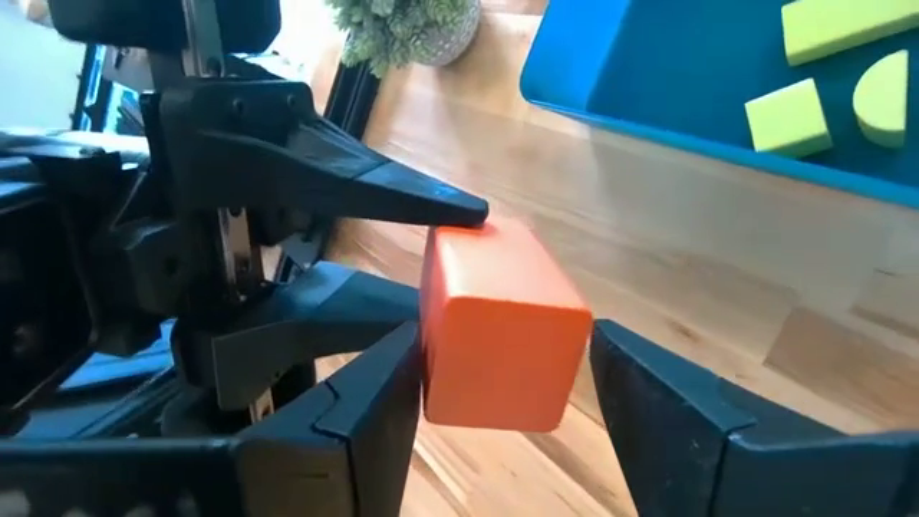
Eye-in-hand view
Operator: For the yellow-green block at (786, 119) and the orange block at (506, 313) to be equally far from the camera by moving only the orange block at (506, 313), should the orange block at (506, 313) go away from the camera or toward the camera?
Robot: away from the camera
Operator: With x increasing rightward in the image, would sorting the list [the orange block at (506, 313), the yellow-green block at (786, 119)] by ascending x leave it unchanged?
Robot: yes
Operator: Which direction, right or left as seen in the image, should the yellow-green block at (786, 119) be nudged to get it farther from the orange block at (506, 313)?
Robot: right
